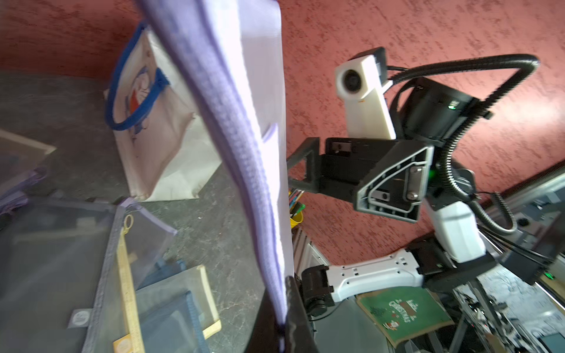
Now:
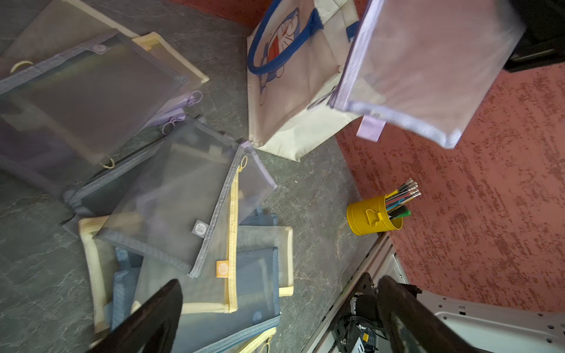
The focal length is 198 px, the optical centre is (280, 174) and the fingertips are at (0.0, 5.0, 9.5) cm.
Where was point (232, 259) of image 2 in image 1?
[135, 330]
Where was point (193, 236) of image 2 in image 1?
[73, 331]
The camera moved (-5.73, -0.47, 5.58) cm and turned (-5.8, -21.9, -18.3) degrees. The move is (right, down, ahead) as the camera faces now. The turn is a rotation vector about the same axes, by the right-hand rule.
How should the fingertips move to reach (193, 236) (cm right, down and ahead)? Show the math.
Same point in image 1: (73, 331)
Lens distortion: small, but non-square pixels can throw off triangulation
Depth by eye ≈ 27.5 cm
Right of the camera ≈ -12.1 cm
Down from the camera ≈ 8.1 cm
From the fingertips = (right, down, depth) - fingertips = (-12.1, 8.1, 27.5) - (0.0, 5.0, 9.5) = (-12.1, 3.1, 18.0) cm
Between the fingers? no
